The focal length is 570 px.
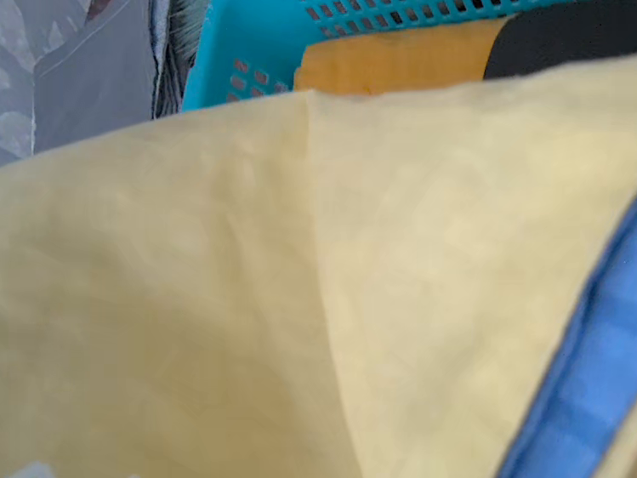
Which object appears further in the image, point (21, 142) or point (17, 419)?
point (21, 142)

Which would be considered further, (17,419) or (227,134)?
(227,134)

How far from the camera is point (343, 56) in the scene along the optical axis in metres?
0.387

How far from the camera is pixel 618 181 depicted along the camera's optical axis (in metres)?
0.061

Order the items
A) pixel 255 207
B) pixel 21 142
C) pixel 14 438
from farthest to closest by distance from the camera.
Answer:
pixel 21 142
pixel 255 207
pixel 14 438

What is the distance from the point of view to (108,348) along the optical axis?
0.132m

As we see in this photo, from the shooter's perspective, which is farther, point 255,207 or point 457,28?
point 457,28

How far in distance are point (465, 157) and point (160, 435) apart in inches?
3.25

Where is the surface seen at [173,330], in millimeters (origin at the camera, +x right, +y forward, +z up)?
(-29, 136, -19)

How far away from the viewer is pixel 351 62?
1.252 feet

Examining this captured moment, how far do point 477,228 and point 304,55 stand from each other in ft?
1.175

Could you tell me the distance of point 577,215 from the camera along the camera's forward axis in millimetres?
64

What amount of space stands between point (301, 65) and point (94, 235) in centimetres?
29.6

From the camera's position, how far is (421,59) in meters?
0.346

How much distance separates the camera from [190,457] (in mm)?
124

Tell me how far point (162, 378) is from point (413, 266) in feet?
0.216

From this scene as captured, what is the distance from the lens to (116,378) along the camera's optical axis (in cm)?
13.0

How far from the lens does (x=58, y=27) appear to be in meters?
0.810

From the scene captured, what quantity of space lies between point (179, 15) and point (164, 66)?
0.062 m

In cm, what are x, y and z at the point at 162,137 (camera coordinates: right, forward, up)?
(-3.4, 15.9, 2.2)

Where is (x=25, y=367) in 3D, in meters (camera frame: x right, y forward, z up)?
(-0.052, 0.126, -0.024)

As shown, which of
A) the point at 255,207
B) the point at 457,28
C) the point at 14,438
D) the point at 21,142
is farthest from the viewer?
the point at 21,142
